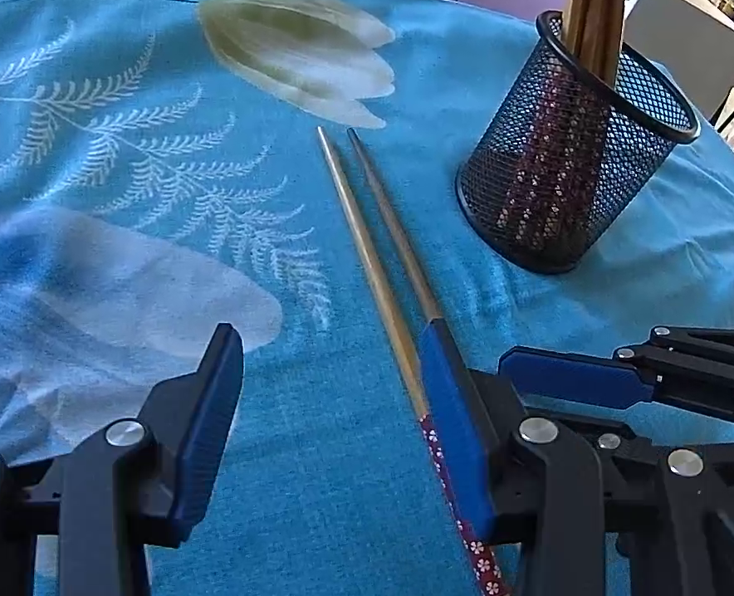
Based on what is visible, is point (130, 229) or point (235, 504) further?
point (130, 229)

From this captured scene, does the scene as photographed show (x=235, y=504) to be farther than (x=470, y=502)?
Yes

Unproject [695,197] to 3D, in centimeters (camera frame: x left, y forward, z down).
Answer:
(-26.8, 34.7, -6.8)

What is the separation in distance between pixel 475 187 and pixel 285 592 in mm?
186

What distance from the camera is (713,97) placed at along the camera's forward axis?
93.1cm

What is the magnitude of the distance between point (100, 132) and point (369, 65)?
0.545 feet

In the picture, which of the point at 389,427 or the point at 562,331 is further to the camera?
the point at 562,331

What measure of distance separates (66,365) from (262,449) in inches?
2.55

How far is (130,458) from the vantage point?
0.073 meters

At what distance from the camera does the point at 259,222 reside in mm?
194

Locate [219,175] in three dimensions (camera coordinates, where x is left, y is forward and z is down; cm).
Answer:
(6.0, 19.9, -4.9)

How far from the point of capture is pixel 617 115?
0.164 m

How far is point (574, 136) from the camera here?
183mm

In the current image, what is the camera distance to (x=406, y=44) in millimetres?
305

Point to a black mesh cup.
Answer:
(566, 184)

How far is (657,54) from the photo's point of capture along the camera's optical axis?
0.726 meters

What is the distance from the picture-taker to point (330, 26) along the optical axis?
0.280 metres

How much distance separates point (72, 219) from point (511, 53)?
32.7cm
